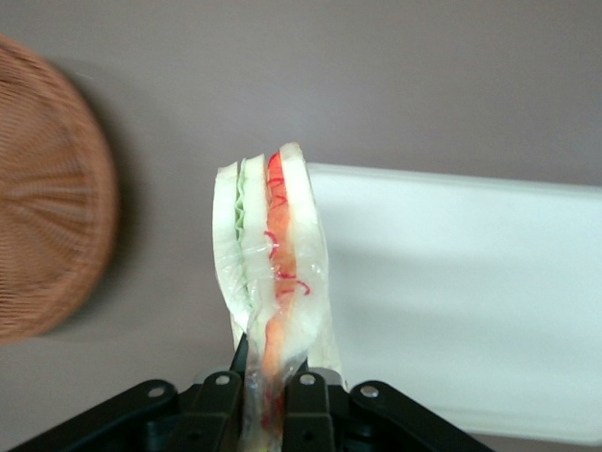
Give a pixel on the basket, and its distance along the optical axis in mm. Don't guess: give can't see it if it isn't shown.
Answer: column 47, row 241, 382 millimeters
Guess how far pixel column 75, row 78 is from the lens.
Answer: 374 millimeters
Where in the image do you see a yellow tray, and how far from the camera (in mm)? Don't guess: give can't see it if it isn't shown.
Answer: can't see it
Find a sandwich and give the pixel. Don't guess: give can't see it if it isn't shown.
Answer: column 268, row 260
